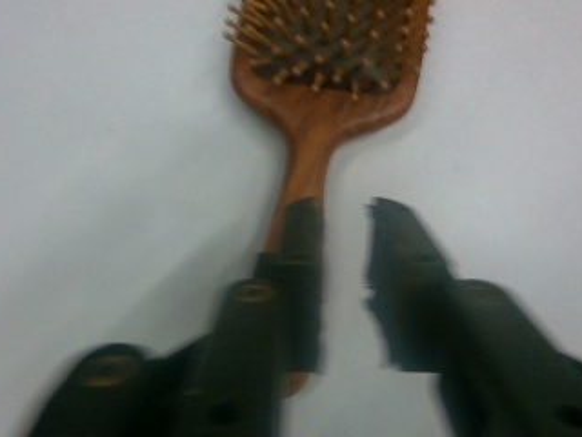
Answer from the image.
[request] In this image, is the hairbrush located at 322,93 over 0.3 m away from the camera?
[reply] No.
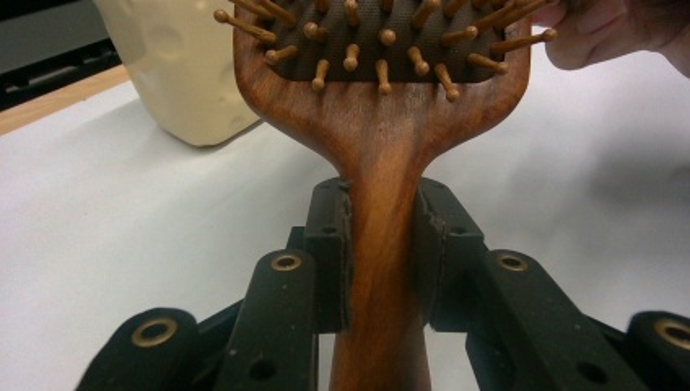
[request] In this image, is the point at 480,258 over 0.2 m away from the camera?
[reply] No.
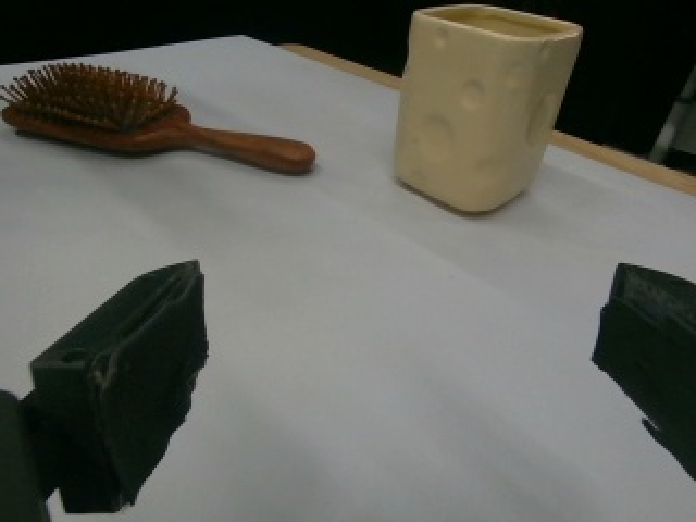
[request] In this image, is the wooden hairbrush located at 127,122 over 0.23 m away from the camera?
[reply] Yes.
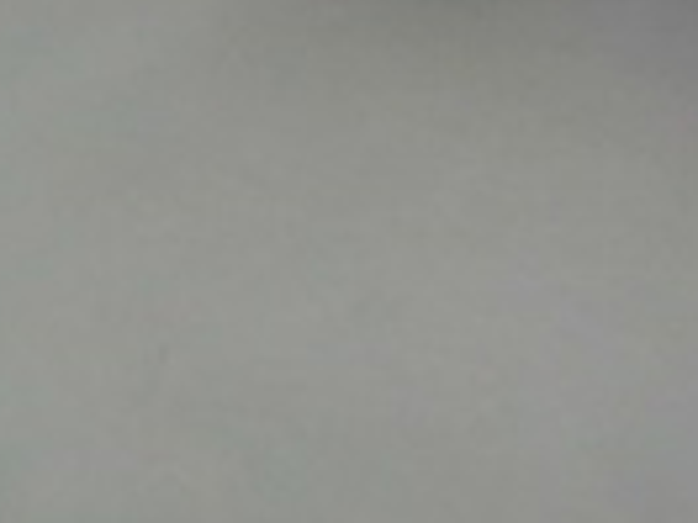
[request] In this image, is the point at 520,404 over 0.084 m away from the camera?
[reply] Yes.
